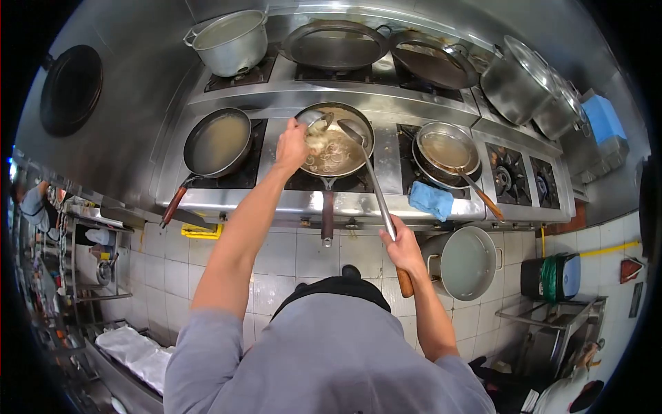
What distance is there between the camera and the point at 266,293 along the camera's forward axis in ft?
4.30

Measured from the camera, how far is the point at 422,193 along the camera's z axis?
0.66 metres

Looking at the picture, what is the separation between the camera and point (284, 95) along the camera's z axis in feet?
2.58

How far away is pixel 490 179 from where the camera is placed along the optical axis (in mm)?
716

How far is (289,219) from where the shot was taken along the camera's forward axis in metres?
1.37

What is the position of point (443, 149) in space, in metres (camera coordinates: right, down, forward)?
(0.393, -0.212, 0.665)

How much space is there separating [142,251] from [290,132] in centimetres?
184.3

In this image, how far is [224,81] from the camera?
2.308 feet

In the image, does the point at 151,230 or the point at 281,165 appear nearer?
the point at 281,165

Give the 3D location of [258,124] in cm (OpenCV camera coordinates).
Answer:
(-29.3, -32.8, 74.5)

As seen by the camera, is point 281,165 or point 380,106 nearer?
point 281,165

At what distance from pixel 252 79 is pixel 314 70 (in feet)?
0.79

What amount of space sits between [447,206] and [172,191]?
1061mm

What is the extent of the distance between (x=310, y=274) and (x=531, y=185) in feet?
4.68

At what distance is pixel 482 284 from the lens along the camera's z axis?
792mm

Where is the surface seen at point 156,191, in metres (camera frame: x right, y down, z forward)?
(-0.757, -0.072, 0.668)

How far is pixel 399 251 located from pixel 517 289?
1.90 meters

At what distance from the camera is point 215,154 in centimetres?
67.7

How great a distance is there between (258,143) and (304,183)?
0.24 metres

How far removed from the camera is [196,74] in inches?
31.83

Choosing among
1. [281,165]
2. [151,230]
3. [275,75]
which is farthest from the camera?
[151,230]

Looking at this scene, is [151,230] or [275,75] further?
[151,230]

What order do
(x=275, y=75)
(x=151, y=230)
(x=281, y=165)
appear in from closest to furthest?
1. (x=281, y=165)
2. (x=275, y=75)
3. (x=151, y=230)
